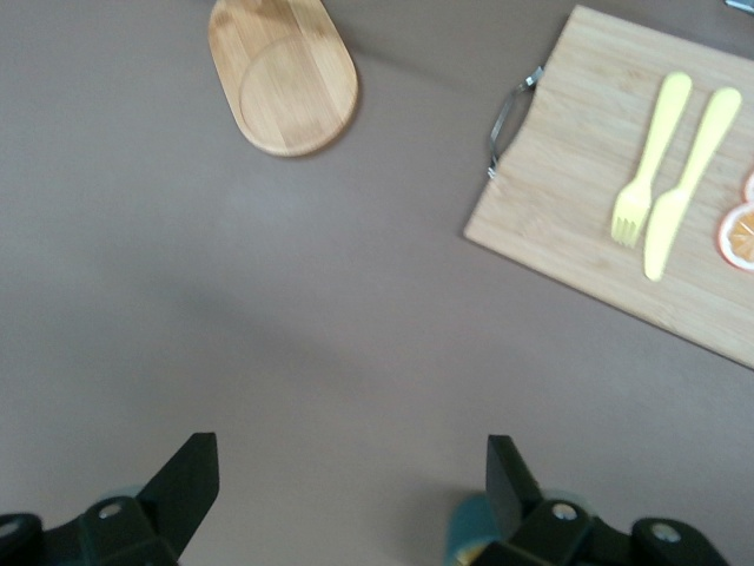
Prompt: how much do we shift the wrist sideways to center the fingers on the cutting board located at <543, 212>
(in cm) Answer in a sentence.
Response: Lining my fingers up with the cutting board located at <543, 212> takes a sideways move of 15.7 centimetres to the right.

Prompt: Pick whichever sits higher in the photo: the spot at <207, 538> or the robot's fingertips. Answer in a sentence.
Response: The robot's fingertips are higher in the photo.

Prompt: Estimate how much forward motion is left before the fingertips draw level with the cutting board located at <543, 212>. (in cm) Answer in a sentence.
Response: The axial distance from the jaws to the cutting board located at <543, 212> is 25.7 centimetres.

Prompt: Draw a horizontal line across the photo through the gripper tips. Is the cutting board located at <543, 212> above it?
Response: Yes.

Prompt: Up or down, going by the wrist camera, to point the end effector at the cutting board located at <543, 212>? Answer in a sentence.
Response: In the wrist camera image, pointing straight at the cutting board located at <543, 212> requires the gripper to move up.

